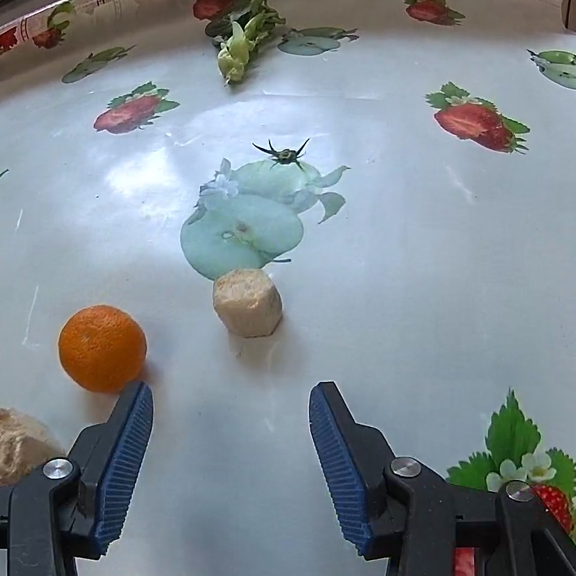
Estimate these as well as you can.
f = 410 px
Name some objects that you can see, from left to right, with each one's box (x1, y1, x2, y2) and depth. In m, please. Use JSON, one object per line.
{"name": "orange fruit", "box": [58, 305, 147, 393], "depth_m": 0.142}
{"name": "beige foam chunk", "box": [213, 269, 282, 337], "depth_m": 0.152}

